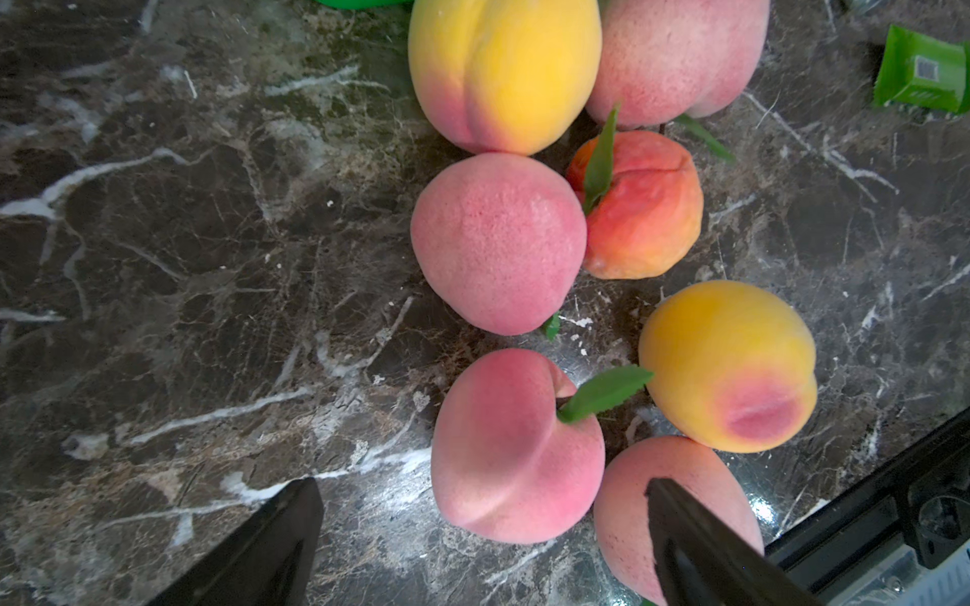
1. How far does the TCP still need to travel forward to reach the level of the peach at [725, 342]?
6.7 centimetres
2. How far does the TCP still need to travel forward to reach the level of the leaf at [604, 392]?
4.3 centimetres
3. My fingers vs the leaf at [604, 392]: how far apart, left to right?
right 4.9 centimetres
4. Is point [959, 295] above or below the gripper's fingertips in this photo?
above
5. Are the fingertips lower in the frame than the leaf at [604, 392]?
yes
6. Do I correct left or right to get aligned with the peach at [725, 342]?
right
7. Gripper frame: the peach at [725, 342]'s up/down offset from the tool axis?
up 0.3 centimetres
